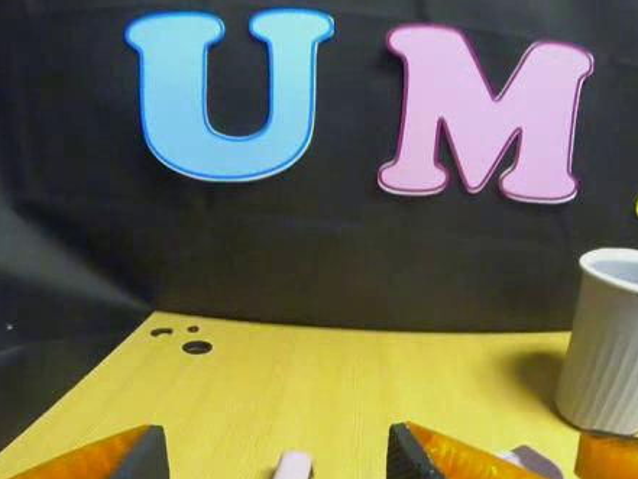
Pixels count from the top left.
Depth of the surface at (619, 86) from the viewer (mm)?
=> 535 mm.
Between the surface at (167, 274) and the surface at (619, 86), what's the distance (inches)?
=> 30 in.
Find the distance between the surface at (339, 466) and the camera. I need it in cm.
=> 37 cm.
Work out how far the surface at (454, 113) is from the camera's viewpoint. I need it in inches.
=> 23 in.
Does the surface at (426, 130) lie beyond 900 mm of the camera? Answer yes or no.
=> No.
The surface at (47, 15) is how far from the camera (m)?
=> 0.52 m.
